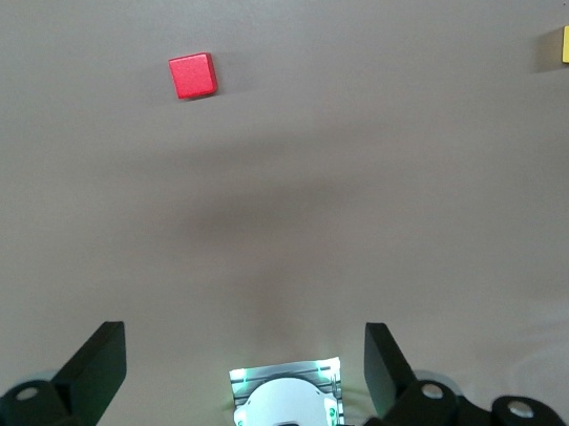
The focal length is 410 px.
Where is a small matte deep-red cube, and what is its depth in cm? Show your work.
Pixel: (192, 71)
Edges: (173, 80), (214, 71)
Apparent size = √((214 − 173)² + (80 − 71)²) = 42 px
Physical size ≈ 5.3 cm
Depth = focal length × physical size ÷ apparent size = 410 × 5.3 ÷ 42 = 51.7 cm
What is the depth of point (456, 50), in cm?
56.5
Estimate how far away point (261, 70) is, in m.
0.559
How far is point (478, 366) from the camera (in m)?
0.744
